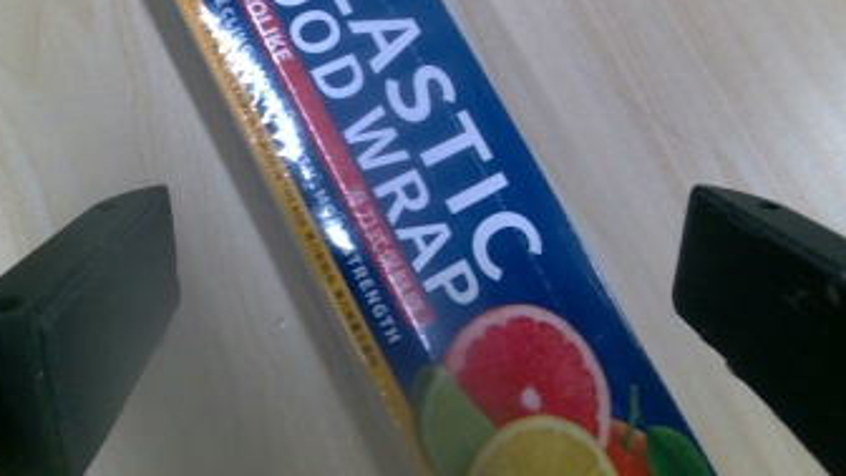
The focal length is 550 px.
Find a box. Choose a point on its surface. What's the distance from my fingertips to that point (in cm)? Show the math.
Where the fingertips would meet: pixel (417, 205), depth ≈ 11.2 cm
Box: pixel (507, 363), depth ≈ 10.0 cm
Forward = object depth − fingertip depth = 10.0 − 11.2 = -1.2 cm
Right of the fingertips ≈ 1.5 cm
Down from the fingertips ≈ 2.8 cm
Distance = √(forward² + right² + down²) = √((-1.2)² + 1.5² + 2.8²) = 3.4 cm
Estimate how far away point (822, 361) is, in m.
0.068
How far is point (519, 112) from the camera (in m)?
0.165
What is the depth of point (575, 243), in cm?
10.6
